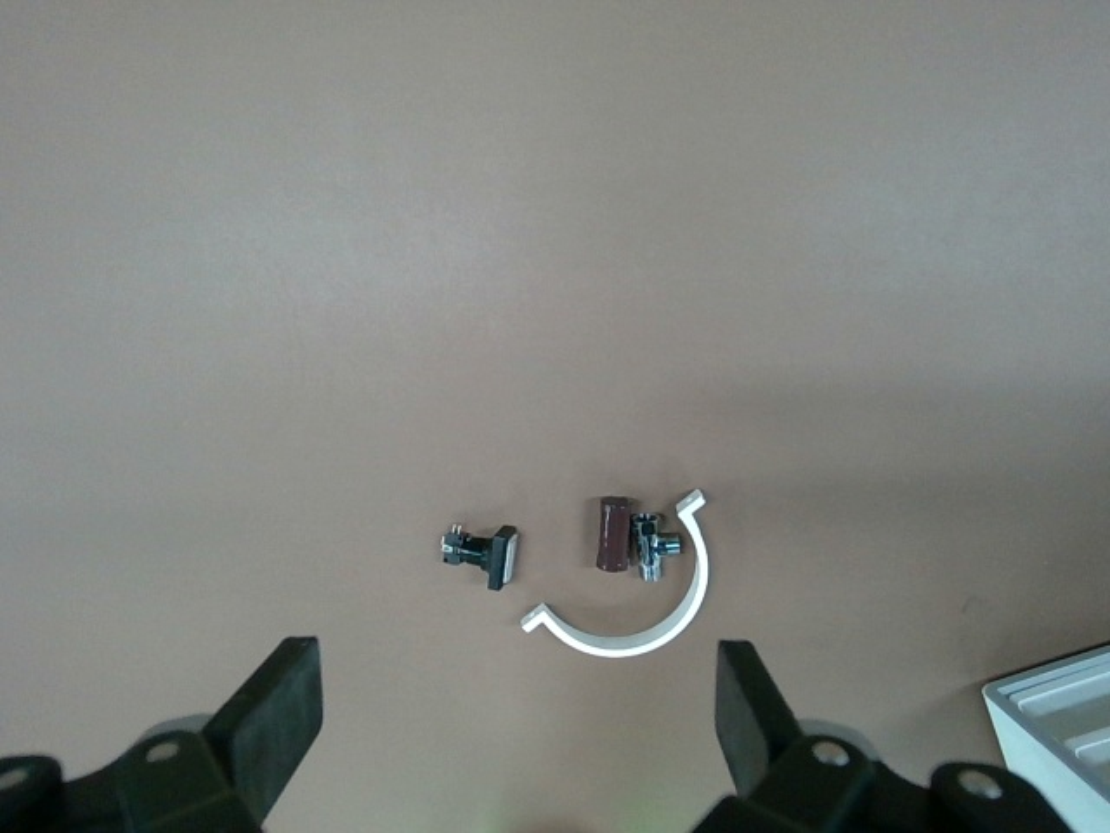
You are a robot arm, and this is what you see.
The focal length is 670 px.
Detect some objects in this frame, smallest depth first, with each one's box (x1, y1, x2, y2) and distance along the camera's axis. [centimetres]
black metal connector: [441, 524, 519, 590]; 57.9 cm
dark brown cylinder: [597, 496, 633, 573]; 57.9 cm
black metal connector: [631, 514, 682, 583]; 58.5 cm

